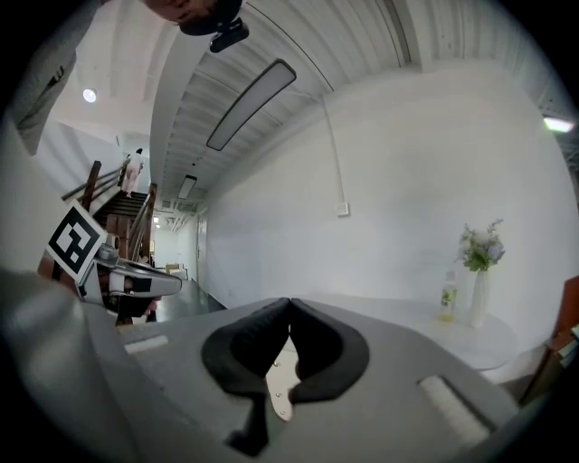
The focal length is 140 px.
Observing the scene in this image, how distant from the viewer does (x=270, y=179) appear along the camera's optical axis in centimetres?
148.1

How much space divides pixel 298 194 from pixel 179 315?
8.992 ft

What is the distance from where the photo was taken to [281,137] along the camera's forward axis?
1442 mm

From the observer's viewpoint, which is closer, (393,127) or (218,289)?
(393,127)

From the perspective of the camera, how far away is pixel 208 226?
9.429 feet

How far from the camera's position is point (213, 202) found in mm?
2760

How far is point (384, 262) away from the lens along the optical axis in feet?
2.372

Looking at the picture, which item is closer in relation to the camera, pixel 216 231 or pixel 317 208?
pixel 317 208

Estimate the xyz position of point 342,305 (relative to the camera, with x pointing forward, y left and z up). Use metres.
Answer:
(0.861, -0.363, -0.509)

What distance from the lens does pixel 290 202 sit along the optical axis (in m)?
1.254

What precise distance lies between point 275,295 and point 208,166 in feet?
8.445

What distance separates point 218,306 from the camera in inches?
90.22

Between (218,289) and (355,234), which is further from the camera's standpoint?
(218,289)

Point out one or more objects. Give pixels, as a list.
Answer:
- small bottle (448,294)

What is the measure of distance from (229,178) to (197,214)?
2371 mm

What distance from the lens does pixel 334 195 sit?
0.975m

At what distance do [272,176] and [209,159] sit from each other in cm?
153.1

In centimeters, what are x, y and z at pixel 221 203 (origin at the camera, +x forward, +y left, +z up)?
(242.9, 132.7, 55.0)
